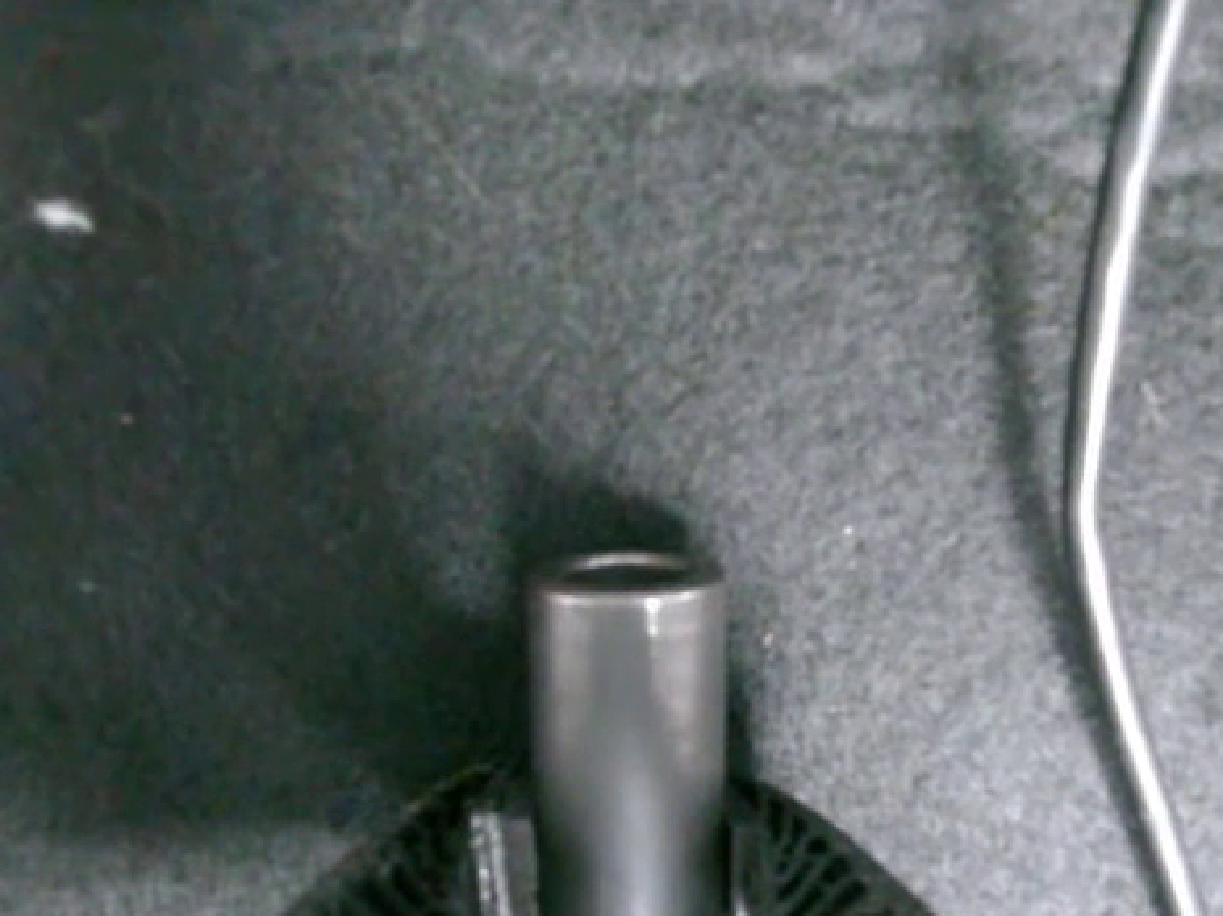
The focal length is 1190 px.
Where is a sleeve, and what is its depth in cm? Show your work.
Position in the image: (627, 733)
Edges: (532, 755), (724, 755)
Apparent size = 724 - 532 = 192 px
Real size: about 1.8 cm
Depth = focal length * real size / apparent size = 1190 * 1.8 / 192 = 11.2 cm
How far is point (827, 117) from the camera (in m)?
0.116
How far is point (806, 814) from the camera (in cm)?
11.3
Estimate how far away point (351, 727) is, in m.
0.125
